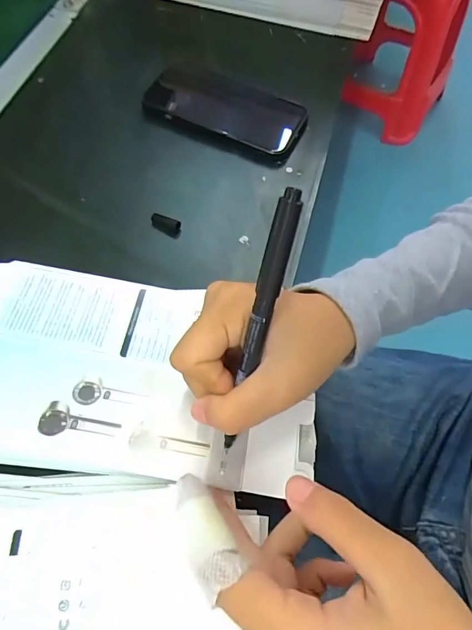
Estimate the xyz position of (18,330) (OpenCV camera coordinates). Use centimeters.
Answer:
(-13.1, 0.9, 25.7)

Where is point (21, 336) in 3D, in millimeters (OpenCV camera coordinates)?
(-129, 13, 257)

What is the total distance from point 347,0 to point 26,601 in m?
0.558

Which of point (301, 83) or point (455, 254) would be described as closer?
point (455, 254)

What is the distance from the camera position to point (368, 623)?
147 millimetres

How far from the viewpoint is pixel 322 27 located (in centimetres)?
47.2

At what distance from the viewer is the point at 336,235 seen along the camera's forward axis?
2007mm

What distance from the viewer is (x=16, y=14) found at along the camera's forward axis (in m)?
0.574

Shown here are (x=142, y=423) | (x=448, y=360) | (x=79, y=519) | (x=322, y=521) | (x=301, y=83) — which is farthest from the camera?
(x=301, y=83)

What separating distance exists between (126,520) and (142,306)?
0.408 feet

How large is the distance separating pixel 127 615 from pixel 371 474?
0.953 ft

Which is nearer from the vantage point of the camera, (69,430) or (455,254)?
(69,430)

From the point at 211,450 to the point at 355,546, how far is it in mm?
93

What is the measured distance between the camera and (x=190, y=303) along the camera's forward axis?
0.932 ft

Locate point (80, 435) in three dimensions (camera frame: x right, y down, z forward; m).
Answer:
(-0.085, 0.066, 0.233)

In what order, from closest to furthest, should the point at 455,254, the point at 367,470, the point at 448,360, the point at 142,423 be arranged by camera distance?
the point at 142,423 < the point at 455,254 < the point at 367,470 < the point at 448,360

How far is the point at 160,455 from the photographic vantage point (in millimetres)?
232

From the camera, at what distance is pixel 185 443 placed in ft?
0.777

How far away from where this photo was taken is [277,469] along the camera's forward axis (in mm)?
236

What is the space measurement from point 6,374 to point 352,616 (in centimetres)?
21.7

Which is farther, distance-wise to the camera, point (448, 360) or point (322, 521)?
point (448, 360)

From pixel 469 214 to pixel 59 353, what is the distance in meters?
0.291

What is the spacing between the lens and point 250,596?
0.152 metres
